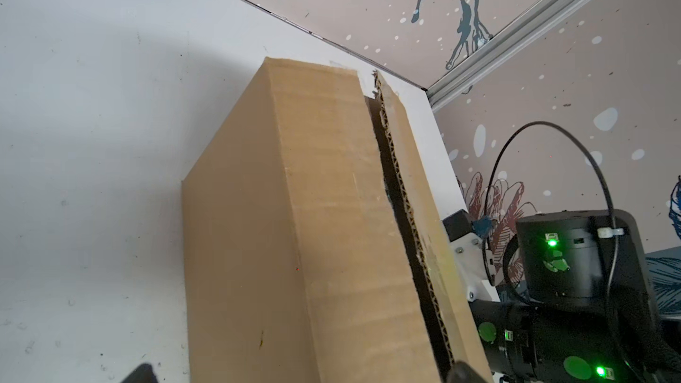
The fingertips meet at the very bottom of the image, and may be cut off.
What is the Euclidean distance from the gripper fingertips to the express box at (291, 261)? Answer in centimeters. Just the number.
6.0
